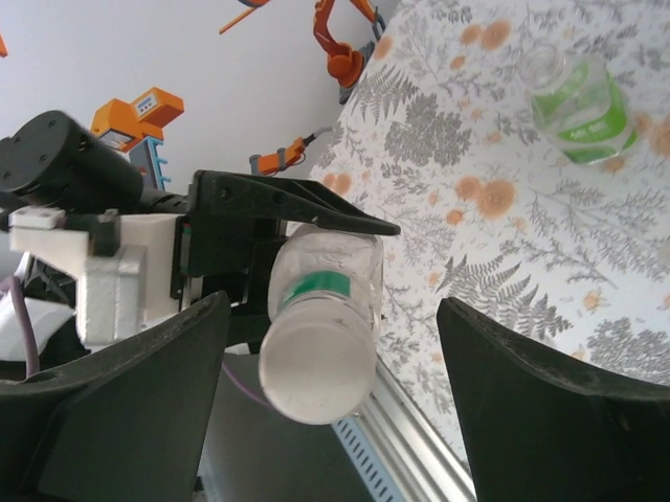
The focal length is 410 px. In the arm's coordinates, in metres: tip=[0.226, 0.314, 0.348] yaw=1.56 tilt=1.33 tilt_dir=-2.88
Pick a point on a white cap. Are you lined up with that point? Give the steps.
White cap: at (316, 365)
Going straight down, the gripper lands at: (332, 302)
Error right in the picture ≈ 0.001 m
Error up in the picture ≈ -0.022 m
Picture right, in the arm's axes = (cos(yaw), sin(yaw)) = (cos(1.56), sin(1.56)) = (0.011, 1.000)
Picture up, in the arm's axes = (-sin(yaw), cos(yaw)) = (-1.000, 0.011)
Move = error right * picture right + error up * picture up = 0.001 * (0.011, 1.000) + (-0.022) * (-1.000, 0.011) = (0.022, 0.001) m
Goal = tip + move = (0.226, 0.314) + (0.022, 0.001) = (0.248, 0.315) m
Length of the move = sqrt(0.022^2 + 0.001^2) = 0.022 m
Lined up (within 0.02 m)? 0.022 >= 0.02, so no
